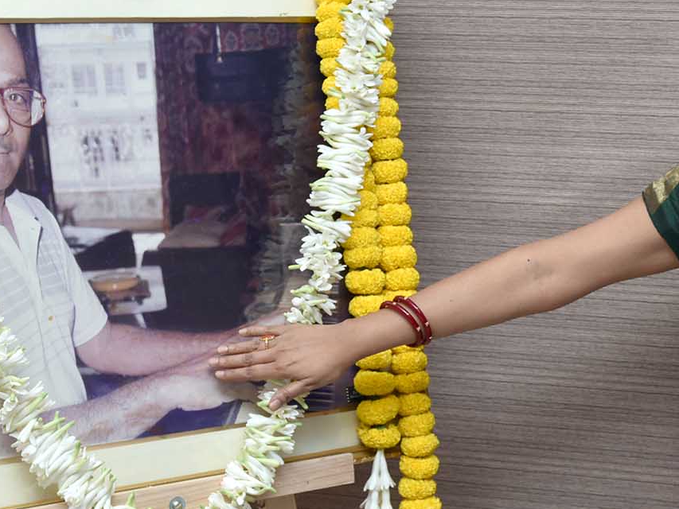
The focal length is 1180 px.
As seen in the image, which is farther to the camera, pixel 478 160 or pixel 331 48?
pixel 478 160

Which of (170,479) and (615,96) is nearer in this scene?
(170,479)

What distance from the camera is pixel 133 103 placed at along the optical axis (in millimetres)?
1414

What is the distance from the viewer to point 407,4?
178 cm

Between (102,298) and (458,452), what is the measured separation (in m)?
0.70

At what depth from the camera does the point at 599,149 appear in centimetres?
173

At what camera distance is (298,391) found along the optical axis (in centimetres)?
145

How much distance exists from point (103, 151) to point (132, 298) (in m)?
0.18

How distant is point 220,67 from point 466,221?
1.71ft

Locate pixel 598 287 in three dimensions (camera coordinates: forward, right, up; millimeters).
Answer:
(1520, 340, -43)

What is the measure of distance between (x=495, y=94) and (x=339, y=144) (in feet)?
1.24

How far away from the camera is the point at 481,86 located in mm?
1770

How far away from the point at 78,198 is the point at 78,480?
322 mm

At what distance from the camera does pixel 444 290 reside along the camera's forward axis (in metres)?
1.50

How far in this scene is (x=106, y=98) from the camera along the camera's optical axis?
1.40 meters

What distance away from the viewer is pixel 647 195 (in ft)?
4.91

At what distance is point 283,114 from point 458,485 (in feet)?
2.32

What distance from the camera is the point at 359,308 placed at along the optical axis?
1.51m

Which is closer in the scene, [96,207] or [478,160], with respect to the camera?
[96,207]

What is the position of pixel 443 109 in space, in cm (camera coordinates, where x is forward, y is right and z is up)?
(179, 16, 22)

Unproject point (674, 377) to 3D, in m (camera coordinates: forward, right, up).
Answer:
(1.75, 0.51, -0.19)
